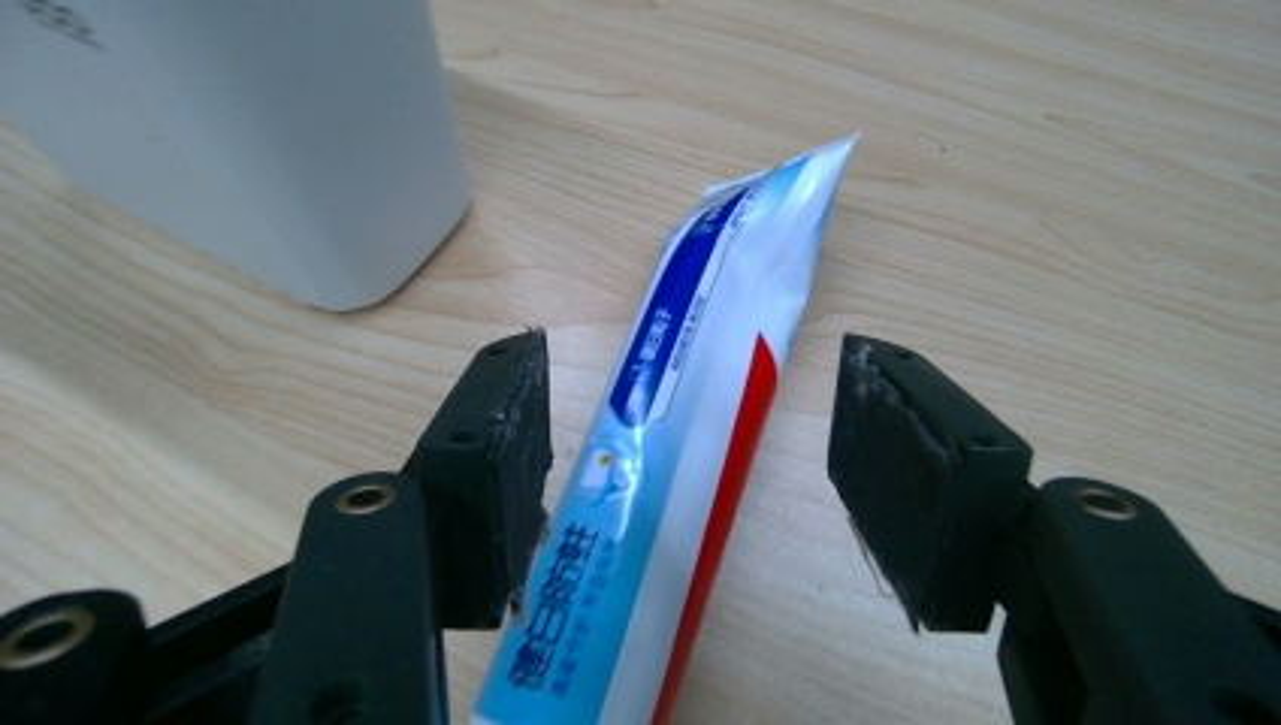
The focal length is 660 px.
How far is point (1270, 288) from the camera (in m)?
0.221
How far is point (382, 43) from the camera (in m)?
0.153
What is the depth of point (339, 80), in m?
0.149
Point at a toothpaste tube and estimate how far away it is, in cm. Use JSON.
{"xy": [599, 638], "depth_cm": 12.4}
